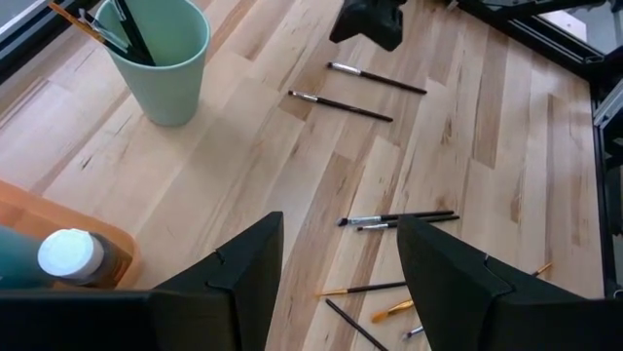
For the jaws to reach the white cap at pixel <70, 256>, they need to travel one hundred forty-eight millimetres to the left, forty-seven millimetres down and fifty-four millimetres forward.
